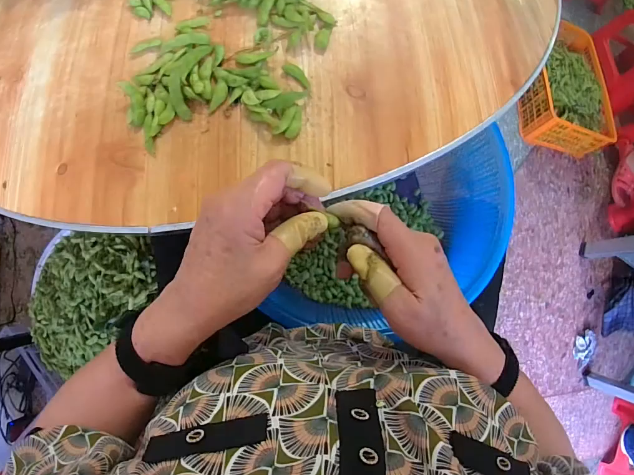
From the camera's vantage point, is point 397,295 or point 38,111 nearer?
point 397,295

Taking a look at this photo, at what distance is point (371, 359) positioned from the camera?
30.2cm

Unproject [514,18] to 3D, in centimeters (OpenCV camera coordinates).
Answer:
(25.7, -26.7, 37.2)

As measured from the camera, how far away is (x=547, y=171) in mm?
1203

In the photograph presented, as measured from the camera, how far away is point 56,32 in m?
0.342

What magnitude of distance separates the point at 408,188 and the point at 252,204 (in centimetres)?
43.8

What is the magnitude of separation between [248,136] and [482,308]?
41.8cm

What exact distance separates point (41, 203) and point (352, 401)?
350mm

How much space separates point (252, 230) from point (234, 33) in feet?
0.785

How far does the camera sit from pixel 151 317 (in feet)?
0.753

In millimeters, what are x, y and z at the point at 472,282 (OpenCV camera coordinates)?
(202, 54, 464)

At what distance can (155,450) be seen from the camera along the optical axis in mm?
187

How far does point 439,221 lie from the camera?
598 mm

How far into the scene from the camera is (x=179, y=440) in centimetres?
19.0

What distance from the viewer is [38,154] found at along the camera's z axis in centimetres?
32.4

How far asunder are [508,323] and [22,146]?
1.279 meters

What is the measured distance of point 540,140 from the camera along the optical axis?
3.742 ft

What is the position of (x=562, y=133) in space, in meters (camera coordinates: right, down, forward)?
(0.822, -0.345, 1.042)

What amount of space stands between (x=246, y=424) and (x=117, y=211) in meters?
0.233
